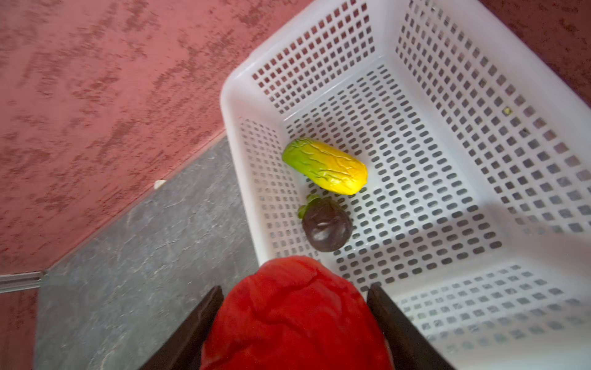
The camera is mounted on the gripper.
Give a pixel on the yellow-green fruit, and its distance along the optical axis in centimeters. (326, 166), 26 centimeters
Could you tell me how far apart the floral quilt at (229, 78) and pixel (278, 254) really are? This photo doesn't show any floral quilt.
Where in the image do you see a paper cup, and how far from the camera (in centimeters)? I can't answer that: there isn't a paper cup in the photo.
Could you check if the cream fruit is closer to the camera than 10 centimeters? No cream fruit in view, so I can't say.
